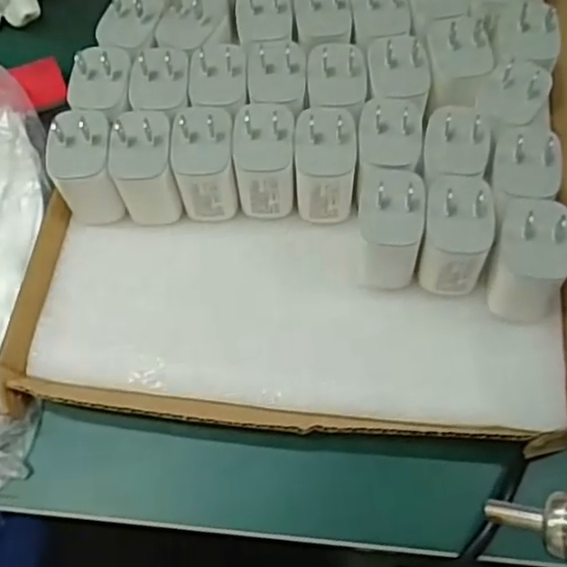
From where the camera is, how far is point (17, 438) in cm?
33.1

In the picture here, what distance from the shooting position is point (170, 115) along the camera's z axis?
13.47 inches

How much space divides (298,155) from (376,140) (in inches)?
1.49

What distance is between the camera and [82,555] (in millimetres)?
608

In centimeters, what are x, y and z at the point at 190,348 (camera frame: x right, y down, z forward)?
(-4.4, 3.0, 33.7)

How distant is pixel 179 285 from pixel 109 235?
0.050 meters

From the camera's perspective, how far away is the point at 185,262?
356 millimetres

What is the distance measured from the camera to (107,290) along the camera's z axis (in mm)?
352

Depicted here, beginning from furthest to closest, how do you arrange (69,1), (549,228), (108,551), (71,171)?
(108,551), (69,1), (71,171), (549,228)

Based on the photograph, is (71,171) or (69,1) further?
(69,1)

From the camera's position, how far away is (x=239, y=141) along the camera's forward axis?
0.334 m

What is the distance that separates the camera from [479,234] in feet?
1.006

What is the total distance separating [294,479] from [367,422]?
0.384m

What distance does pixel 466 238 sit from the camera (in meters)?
0.308

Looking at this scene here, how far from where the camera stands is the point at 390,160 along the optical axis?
0.329 metres

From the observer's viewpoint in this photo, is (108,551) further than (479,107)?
Yes

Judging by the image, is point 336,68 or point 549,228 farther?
point 336,68

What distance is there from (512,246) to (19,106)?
0.276 metres

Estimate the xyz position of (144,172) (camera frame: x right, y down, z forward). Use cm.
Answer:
(-6.7, -5.3, 33.3)

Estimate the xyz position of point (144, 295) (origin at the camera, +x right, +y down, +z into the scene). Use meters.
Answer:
(-0.069, 0.006, 0.350)

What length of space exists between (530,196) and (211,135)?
15.0 cm

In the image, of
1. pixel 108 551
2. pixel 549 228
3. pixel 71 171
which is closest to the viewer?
pixel 549 228

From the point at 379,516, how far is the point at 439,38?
42.9 cm
